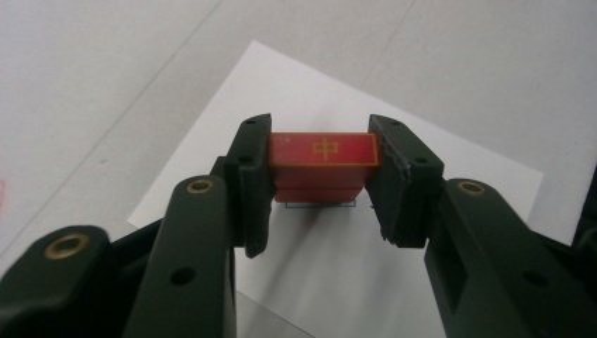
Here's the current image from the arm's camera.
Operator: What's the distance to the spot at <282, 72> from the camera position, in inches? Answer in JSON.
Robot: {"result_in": 6.0}
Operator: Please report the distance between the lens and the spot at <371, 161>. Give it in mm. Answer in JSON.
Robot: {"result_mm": 97}
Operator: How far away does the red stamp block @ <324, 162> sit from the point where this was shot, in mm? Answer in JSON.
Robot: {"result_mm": 95}
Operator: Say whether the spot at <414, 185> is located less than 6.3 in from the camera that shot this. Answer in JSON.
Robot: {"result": true}
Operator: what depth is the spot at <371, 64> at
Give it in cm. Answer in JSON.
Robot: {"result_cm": 15.2}
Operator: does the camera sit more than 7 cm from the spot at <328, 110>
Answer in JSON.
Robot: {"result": true}
